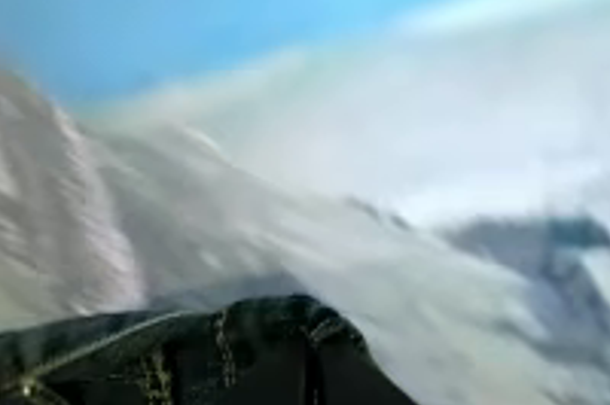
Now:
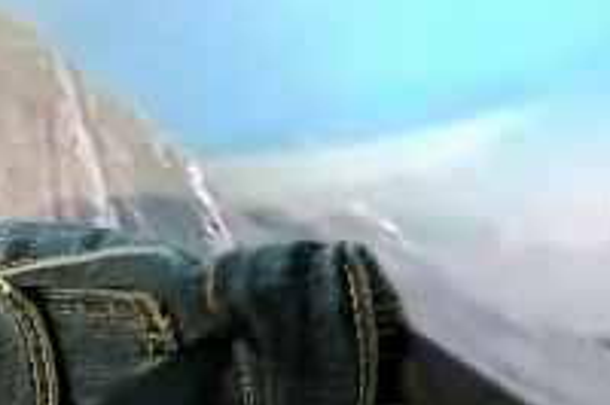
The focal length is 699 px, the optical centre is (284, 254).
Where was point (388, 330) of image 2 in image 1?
moved
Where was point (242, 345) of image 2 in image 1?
moved
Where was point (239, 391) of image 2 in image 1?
moved
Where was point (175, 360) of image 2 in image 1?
on the gripper
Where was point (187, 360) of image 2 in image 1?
on the gripper
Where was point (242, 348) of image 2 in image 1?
moved
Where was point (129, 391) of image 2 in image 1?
on the gripper
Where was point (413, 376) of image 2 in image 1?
on the gripper
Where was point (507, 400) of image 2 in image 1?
on the gripper
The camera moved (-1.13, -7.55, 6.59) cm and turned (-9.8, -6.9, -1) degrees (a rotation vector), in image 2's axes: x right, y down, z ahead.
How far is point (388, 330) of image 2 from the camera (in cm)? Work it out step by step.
Match in image 1: it moved, so can't triangulate
Depth by eye ~ 12.1 cm
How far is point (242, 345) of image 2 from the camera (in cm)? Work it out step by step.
Match in image 1: it moved, so can't triangulate
Depth by eye ~ 12.8 cm
